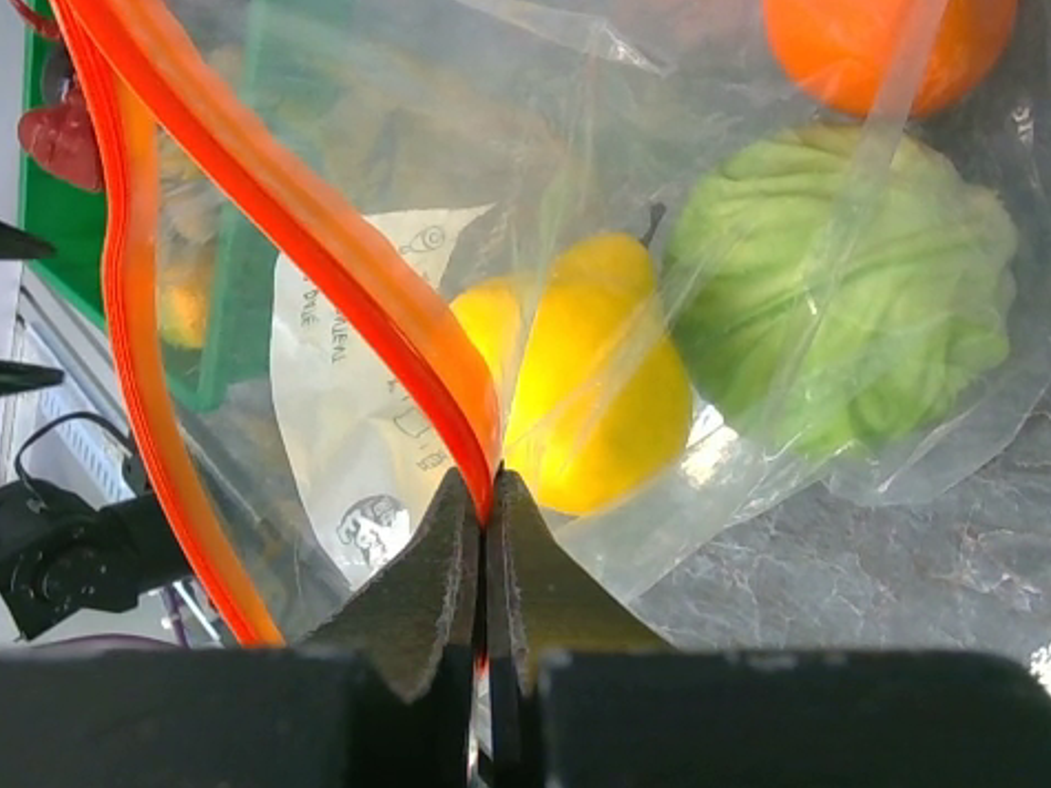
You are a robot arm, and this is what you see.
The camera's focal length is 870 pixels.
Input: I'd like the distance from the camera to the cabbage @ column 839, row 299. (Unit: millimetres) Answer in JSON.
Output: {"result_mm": 219}
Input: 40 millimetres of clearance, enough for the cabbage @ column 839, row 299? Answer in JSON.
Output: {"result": false}
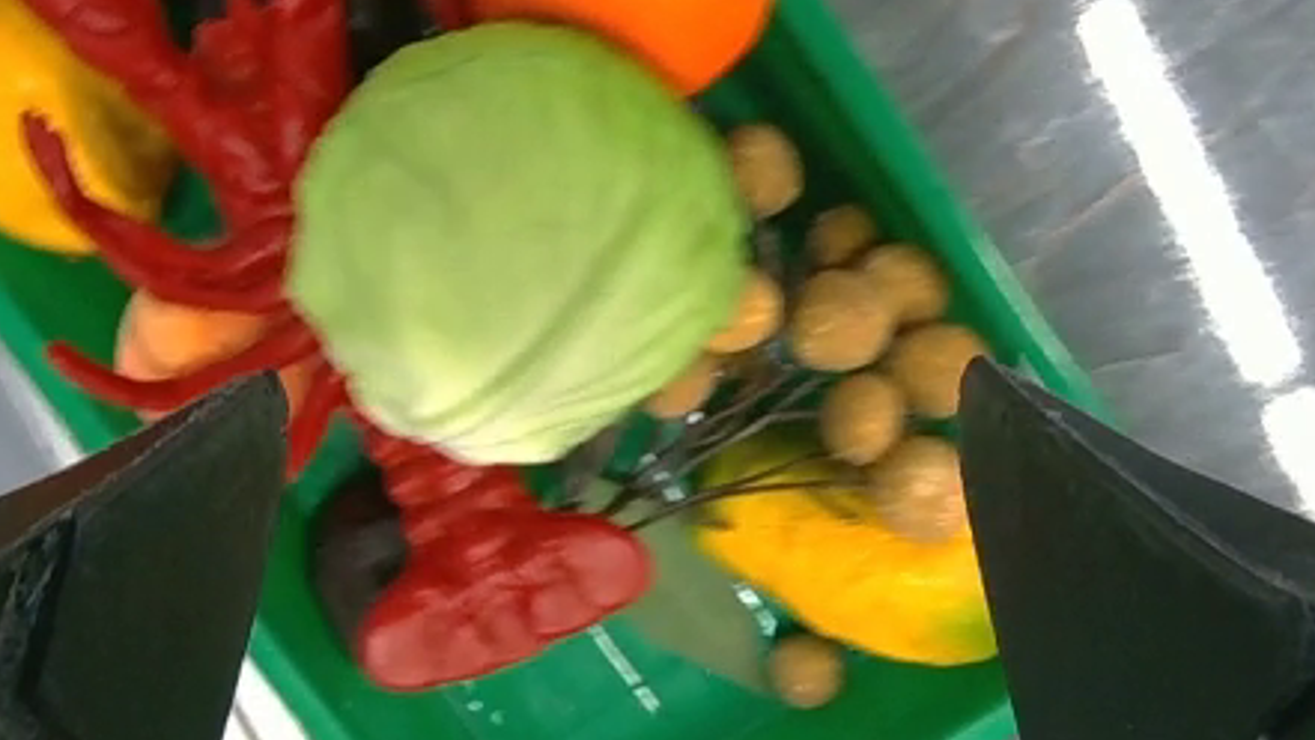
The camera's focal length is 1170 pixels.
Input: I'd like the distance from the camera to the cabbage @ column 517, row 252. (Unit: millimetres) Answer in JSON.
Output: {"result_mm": 236}
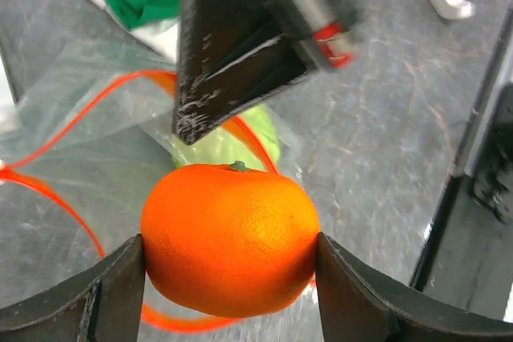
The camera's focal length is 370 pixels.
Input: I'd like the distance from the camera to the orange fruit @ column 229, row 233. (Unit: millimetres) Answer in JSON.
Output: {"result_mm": 125}
